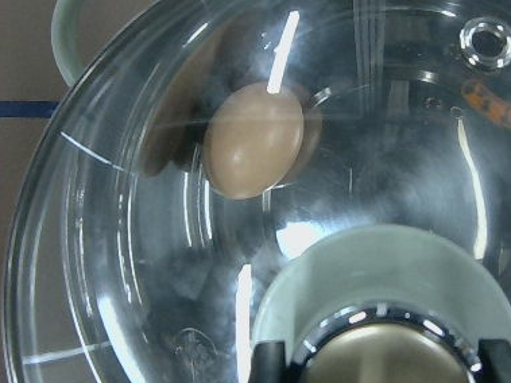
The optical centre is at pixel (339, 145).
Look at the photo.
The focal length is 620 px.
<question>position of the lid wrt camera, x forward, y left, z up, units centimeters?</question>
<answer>(27.2, -5.2, 2.7)</answer>
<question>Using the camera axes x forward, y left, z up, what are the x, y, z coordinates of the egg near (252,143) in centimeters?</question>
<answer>(27.4, 3.8, 0.1)</answer>
